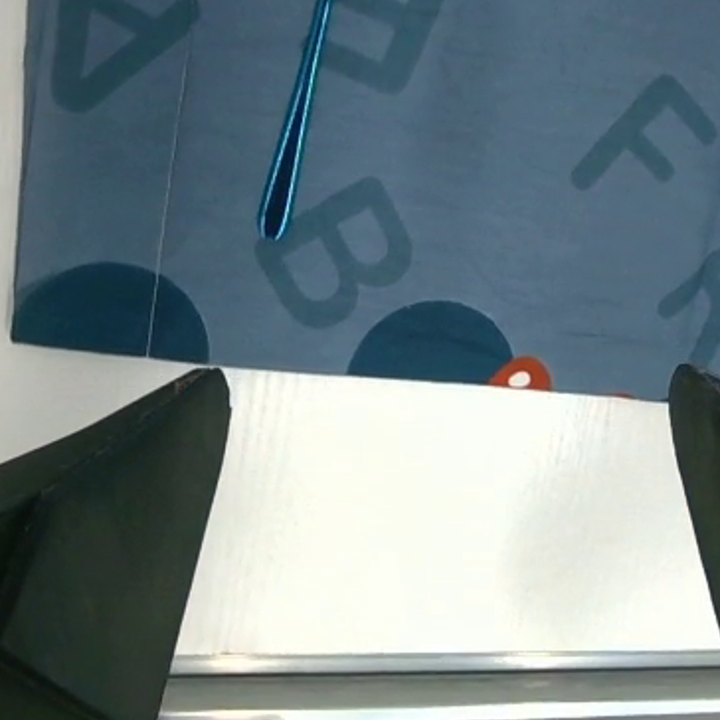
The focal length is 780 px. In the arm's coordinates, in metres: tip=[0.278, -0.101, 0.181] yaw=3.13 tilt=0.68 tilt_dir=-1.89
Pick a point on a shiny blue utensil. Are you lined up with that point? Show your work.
Shiny blue utensil: at (287, 159)
Going straight down, the gripper lands at: (353, 241)
Error right in the image ≈ -0.023 m
Error up in the image ≈ 0.033 m
Image right, in the arm's axes = (cos(yaw), sin(yaw)) = (cos(3.13), sin(3.13)) = (-1.000, 0.012)
Image up, in the arm's axes = (-sin(yaw), cos(yaw)) = (-0.012, -1.000)
Move = error right * image right + error up * image up = -0.023 * (-1.000, 0.012) + 0.033 * (-0.012, -1.000) = (0.023, -0.033) m
New position = tip + move = (0.278, -0.101) + (0.023, -0.033) = (0.301, -0.134) m
Distance to move = sqrt(0.023^2 + (-0.033)^2) = 0.040 m
Lined up (within 0.02 m)? 0.040 >= 0.02, so no
